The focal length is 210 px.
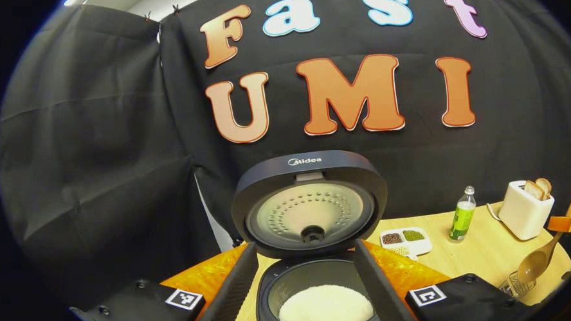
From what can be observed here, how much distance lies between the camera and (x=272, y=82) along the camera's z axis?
748 mm

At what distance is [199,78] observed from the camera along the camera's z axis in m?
0.87

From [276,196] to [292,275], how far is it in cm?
20.6

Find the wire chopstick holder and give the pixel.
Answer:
[513, 286]

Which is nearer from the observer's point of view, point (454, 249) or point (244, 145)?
point (454, 249)

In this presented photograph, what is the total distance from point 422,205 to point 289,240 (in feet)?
2.05

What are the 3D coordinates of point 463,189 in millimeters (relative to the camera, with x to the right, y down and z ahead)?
(696, 134, 574)

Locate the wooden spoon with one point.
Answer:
(533, 263)

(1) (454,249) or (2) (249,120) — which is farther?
(2) (249,120)

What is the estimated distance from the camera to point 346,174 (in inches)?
9.01

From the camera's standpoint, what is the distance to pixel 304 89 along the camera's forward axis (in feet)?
2.34

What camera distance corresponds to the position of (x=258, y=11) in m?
0.68

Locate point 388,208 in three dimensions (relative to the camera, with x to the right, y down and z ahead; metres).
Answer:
(0.410, 0.223, 0.728)

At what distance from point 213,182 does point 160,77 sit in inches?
27.38

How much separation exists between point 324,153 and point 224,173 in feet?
2.83

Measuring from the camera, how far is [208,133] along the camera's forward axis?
0.96 meters

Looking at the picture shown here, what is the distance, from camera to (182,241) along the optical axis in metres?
0.83

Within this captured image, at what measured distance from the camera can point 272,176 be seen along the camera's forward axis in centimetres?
22.9

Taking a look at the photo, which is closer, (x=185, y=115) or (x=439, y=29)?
(x=439, y=29)
